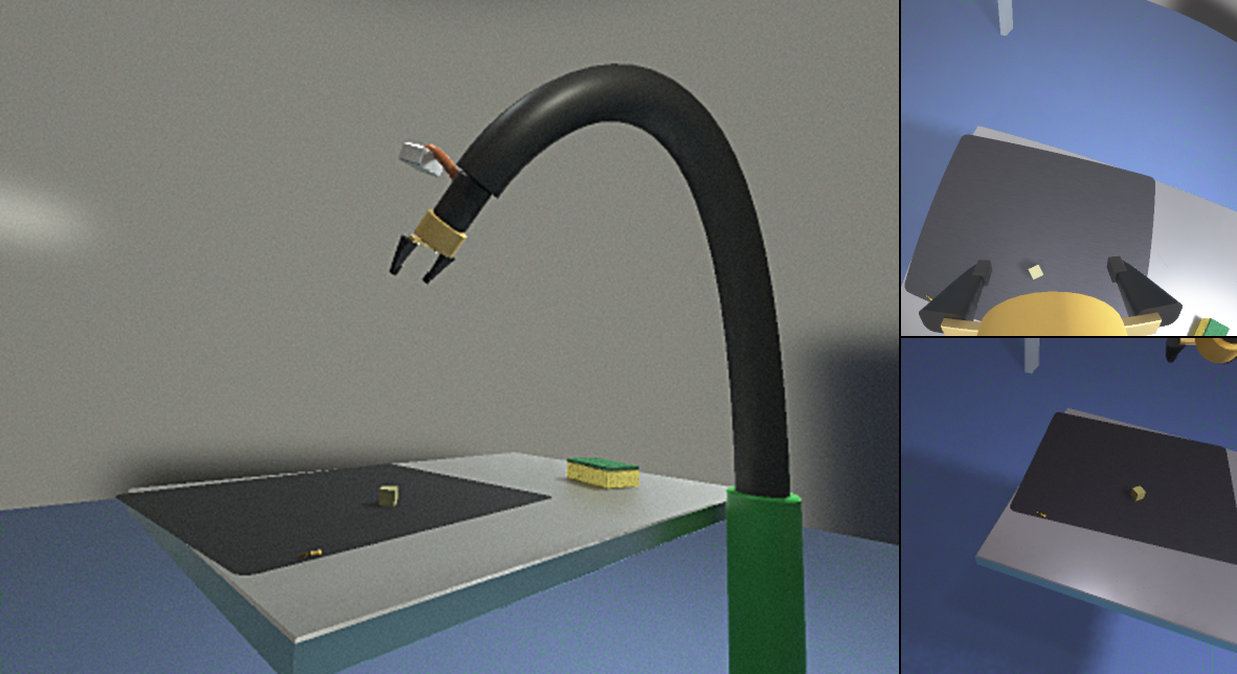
In order to align with the cube @ (1035, 271), should the arm translate left or right? Answer in a sentence.
Relative to the gripper, the cube @ (1035, 271) is on the left.
fingertips to the cube @ (1035, 271), forward component along the approach axis only (inches)? Answer in a sentence.
Projected onto the approach axis, the distance from the fingertips to the cube @ (1035, 271) comes to 8.5 inches.
